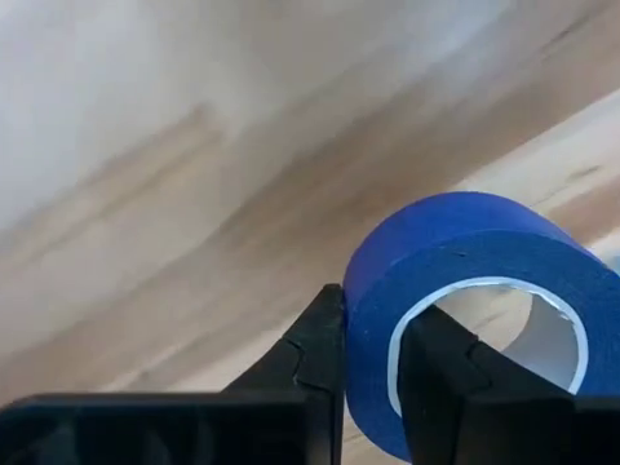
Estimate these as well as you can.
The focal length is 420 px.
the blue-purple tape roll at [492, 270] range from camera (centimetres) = 7.6
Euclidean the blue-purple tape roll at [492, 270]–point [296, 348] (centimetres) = 3.9
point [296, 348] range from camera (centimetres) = 7.0
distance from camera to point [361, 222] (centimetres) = 12.9
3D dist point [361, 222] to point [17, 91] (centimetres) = 9.8
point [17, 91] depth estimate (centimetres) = 10.8
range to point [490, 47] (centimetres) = 11.7
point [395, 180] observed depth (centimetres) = 12.6
